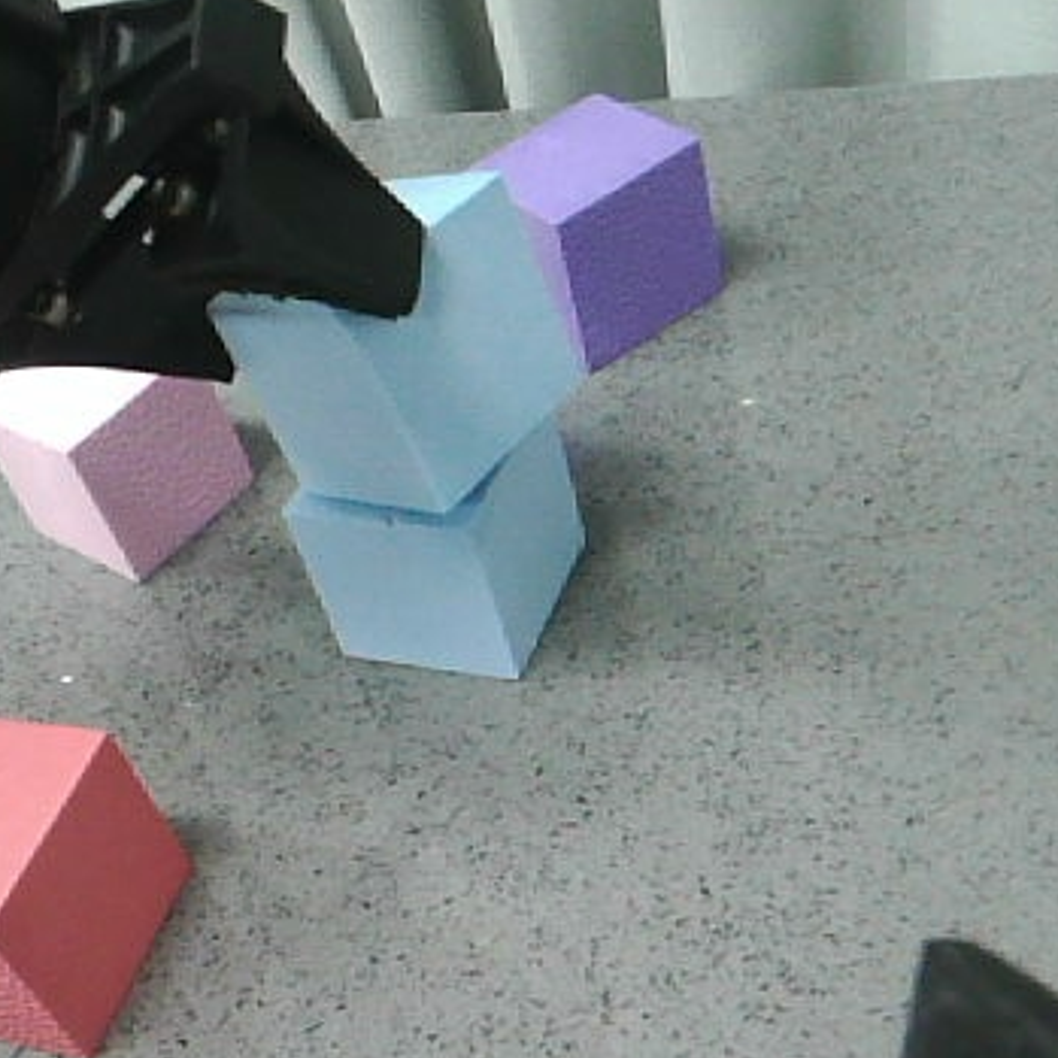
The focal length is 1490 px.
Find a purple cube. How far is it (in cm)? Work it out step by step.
Position in the image: (610, 183)
Endpoints: (565, 109), (675, 315)
Apparent size = sqrt((675 - 565)^2 + (315 - 109)^2) = 234 px
Physical size: about 8.2 cm
Distance = focal length * physical size / apparent size = 1490 * 8.2 / 234 = 52.2 cm
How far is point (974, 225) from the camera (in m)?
0.518
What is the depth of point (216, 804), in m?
0.432
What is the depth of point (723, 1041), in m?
0.339
